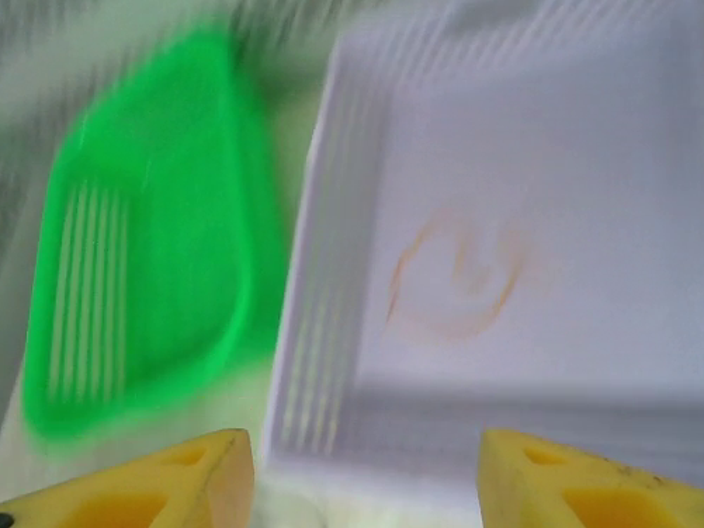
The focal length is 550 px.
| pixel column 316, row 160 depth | 40.7 centimetres |
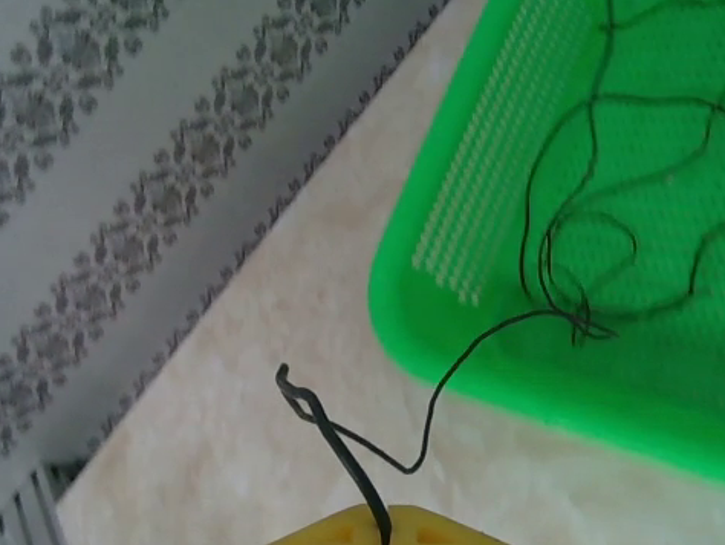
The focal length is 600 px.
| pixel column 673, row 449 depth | 22.9 centimetres |
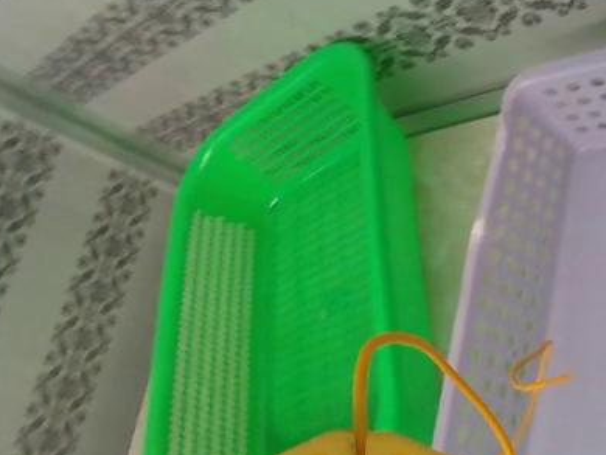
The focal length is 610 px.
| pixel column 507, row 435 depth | 34.8 centimetres |
